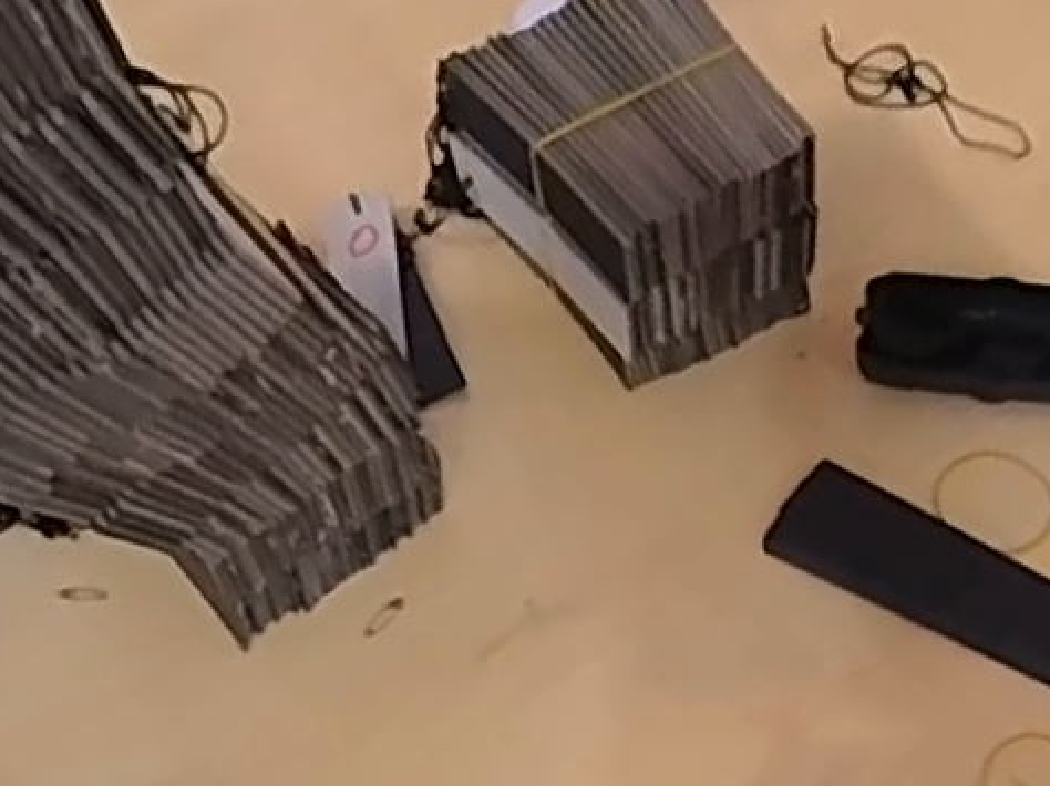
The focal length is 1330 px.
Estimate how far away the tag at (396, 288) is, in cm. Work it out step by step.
Edges: (342, 209), (465, 393)
Physical size ≈ 9.9 cm
Size in pixels = √((465 − 342)² + (393 − 209)²) = 221 px
Distance from the camera = focal length × physical size / size in pixels = 1330 × 9.9 / 221 = 59.6 cm
